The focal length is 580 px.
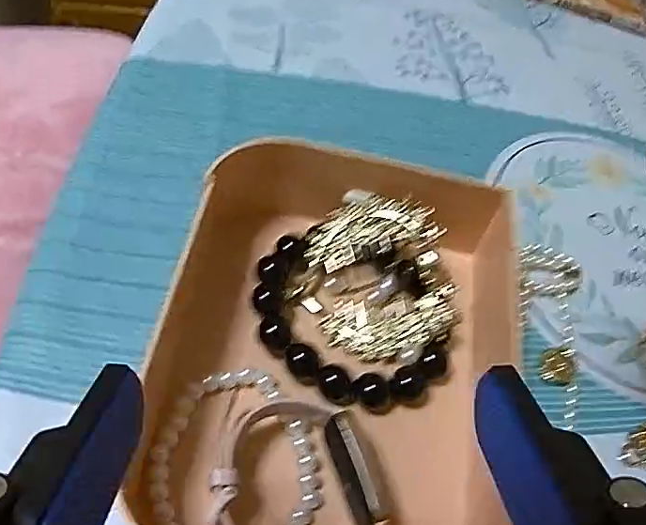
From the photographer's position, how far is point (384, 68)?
0.38 m

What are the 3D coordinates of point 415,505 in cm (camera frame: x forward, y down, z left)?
(20.7, 9.4, -3.6)

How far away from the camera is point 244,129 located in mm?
320

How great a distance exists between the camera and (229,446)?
0.20m

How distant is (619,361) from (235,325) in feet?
0.63

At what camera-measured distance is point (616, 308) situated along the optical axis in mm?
286

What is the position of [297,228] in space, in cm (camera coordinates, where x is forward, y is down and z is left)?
(27.3, -1.6, 1.2)

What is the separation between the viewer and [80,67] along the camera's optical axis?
1.714 feet

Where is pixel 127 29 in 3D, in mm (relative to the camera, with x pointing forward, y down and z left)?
(1162, -516, 436)

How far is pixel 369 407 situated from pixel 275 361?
0.140 ft

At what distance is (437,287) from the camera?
0.24 m

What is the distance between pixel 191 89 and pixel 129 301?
0.15 meters

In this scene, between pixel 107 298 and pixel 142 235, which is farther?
pixel 142 235

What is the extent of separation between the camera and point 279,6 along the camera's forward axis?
0.41 metres

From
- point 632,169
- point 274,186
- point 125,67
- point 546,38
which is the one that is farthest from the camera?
point 546,38

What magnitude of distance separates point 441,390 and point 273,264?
90 millimetres

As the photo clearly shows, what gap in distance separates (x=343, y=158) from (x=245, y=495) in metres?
0.15

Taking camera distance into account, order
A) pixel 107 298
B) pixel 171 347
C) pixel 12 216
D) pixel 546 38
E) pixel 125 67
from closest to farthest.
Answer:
1. pixel 171 347
2. pixel 107 298
3. pixel 125 67
4. pixel 12 216
5. pixel 546 38

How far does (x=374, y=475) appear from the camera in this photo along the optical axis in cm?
20.0

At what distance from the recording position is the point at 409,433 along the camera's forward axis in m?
0.23

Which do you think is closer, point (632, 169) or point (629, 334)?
point (629, 334)

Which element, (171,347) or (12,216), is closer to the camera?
(171,347)

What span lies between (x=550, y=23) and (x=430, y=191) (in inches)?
13.43
